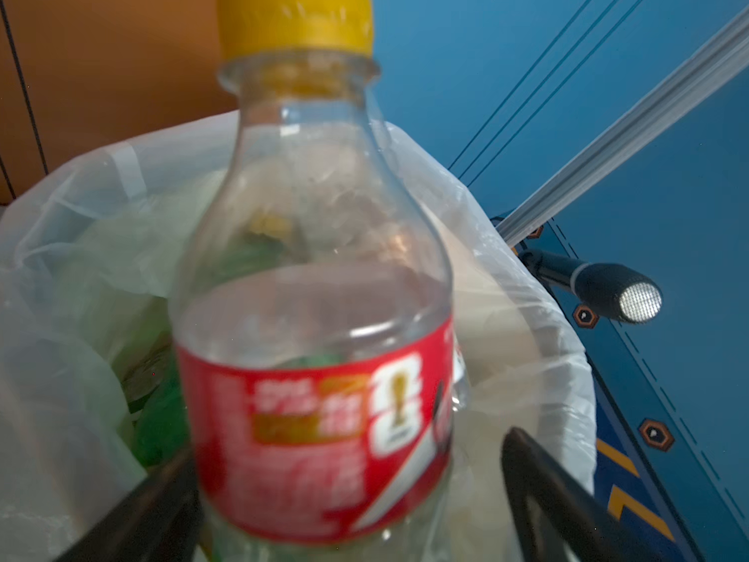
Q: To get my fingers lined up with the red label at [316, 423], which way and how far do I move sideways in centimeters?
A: 0.8 cm left
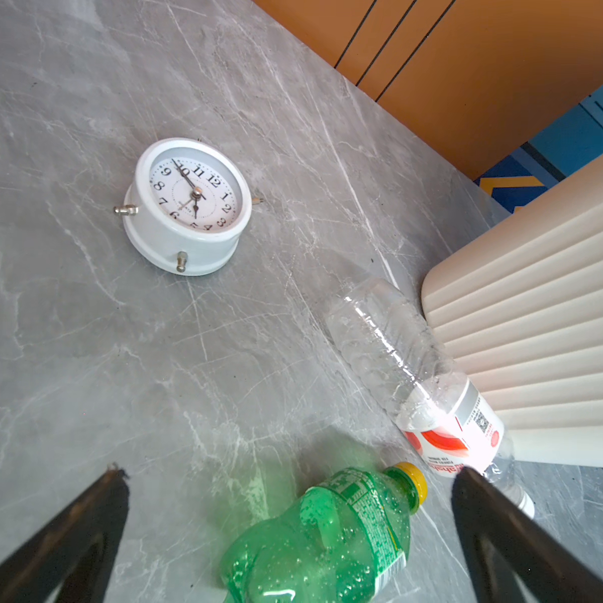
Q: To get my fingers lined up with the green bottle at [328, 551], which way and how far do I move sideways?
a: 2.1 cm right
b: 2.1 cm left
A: a
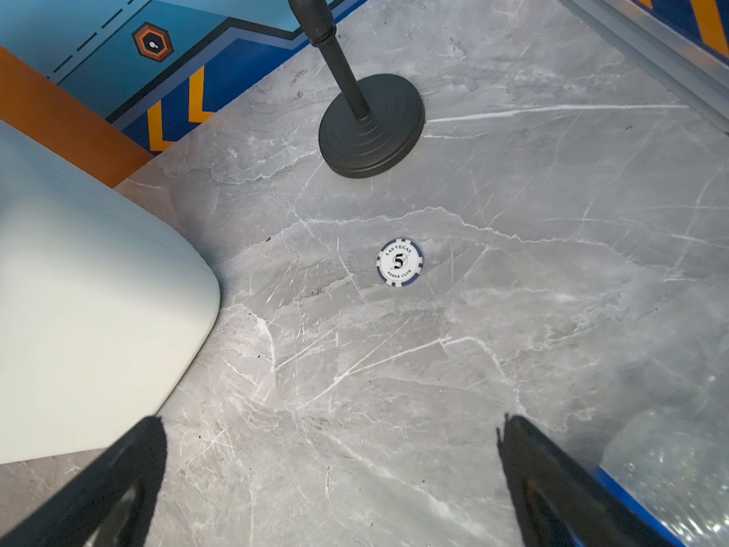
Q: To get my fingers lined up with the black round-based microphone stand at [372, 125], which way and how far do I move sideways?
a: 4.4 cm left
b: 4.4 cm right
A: b
